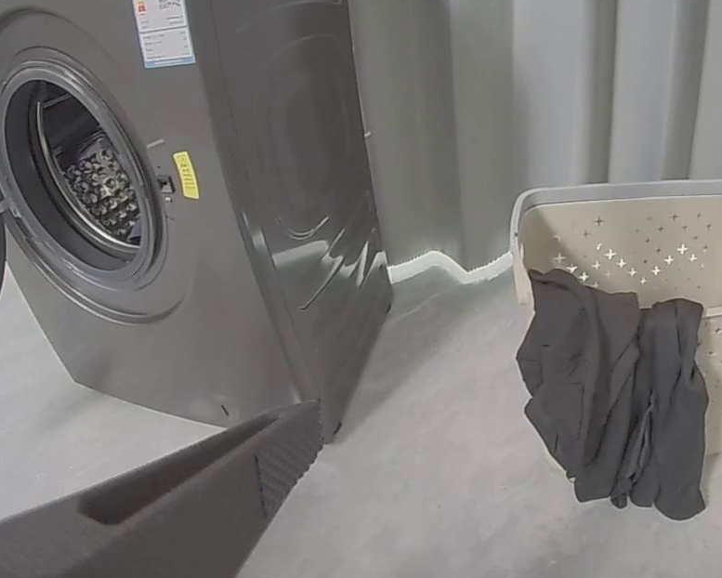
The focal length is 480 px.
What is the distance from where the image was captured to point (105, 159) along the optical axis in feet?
2.824

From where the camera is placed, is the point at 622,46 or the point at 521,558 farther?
the point at 622,46

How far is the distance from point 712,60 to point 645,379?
68.0 centimetres

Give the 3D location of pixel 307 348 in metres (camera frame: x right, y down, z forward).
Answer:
(-0.077, 0.085, 0.725)

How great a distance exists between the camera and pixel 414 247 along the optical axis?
1131 mm

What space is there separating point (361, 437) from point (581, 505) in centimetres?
36.0

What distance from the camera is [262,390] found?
2.489ft

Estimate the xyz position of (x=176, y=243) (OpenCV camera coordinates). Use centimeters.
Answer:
(-23.5, -4.9, 63.0)

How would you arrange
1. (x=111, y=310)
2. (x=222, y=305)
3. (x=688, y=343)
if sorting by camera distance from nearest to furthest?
(x=688, y=343) → (x=222, y=305) → (x=111, y=310)

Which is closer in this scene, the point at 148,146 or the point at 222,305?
the point at 148,146

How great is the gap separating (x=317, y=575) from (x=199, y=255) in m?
0.442

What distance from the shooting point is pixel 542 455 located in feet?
2.324

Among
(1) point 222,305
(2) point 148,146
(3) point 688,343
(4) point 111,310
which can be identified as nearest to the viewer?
(3) point 688,343

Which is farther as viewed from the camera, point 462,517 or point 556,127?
point 556,127

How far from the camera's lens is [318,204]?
723 millimetres

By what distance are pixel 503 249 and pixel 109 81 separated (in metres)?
0.856

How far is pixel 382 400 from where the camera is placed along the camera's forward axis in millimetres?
883

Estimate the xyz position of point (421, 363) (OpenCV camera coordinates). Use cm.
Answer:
(10.9, 14.1, 92.8)

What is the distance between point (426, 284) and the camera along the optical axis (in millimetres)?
1119

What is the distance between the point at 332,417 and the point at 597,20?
32.50 inches

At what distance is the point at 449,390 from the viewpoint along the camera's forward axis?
863mm

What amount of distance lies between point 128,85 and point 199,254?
8.36 inches

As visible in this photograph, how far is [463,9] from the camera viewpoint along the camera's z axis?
0.756 meters
